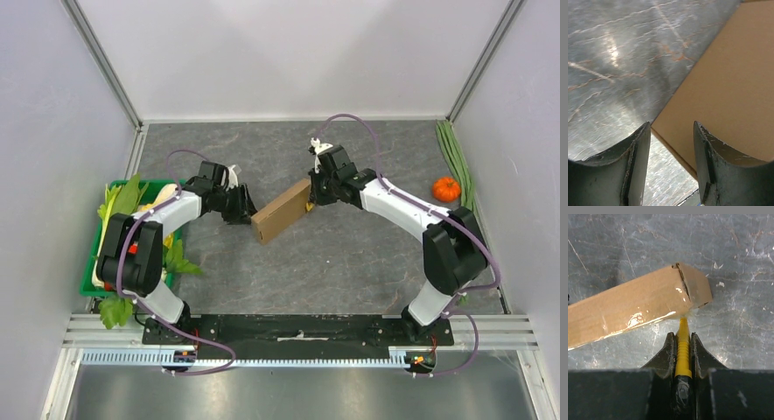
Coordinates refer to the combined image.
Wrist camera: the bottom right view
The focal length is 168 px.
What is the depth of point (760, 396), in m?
0.031
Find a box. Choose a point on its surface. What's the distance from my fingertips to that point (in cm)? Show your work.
Where the fingertips would meet: pixel (684, 337), depth ≈ 14.9 cm
Box: pixel (632, 308), depth ≈ 11.4 cm
Ahead = object depth − fingertip depth = 11.4 − 14.9 = -3.5 cm
Right of the fingertips ≈ -3.5 cm
Down from the fingertips ≈ -2.4 cm
Distance = √(ahead² + right² + down²) = √((-3.5)² + (-3.5)² + (-2.4)²) = 5.5 cm
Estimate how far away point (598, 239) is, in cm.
25.0
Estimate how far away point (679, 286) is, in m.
0.106
